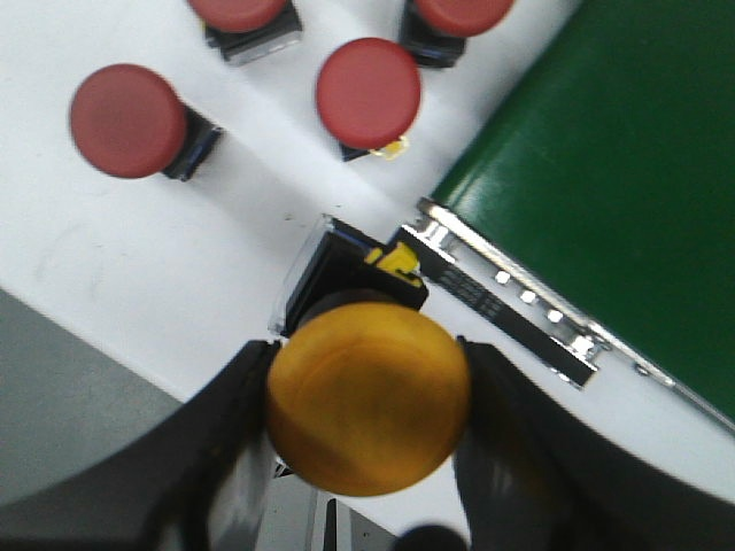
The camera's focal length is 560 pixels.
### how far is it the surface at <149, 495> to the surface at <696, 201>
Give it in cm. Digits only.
22.5

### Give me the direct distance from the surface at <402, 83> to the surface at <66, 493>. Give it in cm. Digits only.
16.5

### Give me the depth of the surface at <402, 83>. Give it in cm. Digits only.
19.8

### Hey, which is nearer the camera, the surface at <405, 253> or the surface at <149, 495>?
surface at <149, 495>

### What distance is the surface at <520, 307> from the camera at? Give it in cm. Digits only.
27.3

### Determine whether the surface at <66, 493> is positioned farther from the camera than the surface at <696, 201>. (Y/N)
N.

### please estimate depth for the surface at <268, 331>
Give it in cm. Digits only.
28.6

